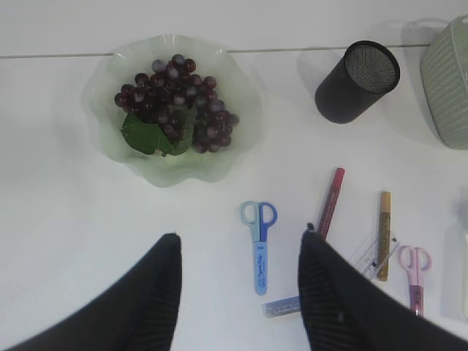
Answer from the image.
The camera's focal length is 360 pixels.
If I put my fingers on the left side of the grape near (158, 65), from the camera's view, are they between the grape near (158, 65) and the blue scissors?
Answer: no
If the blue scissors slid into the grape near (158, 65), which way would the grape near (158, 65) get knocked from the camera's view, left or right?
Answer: left
